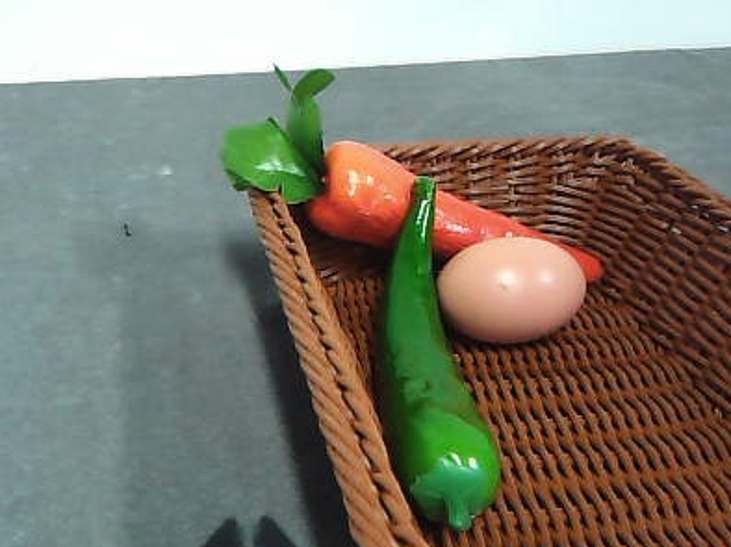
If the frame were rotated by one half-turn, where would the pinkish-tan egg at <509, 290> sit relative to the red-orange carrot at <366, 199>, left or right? left
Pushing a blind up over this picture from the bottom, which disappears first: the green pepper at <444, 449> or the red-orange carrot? the green pepper
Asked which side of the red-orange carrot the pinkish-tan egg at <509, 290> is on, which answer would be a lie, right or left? left
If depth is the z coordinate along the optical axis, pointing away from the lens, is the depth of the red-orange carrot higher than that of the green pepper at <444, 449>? yes
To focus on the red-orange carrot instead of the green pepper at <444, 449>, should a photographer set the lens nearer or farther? farther
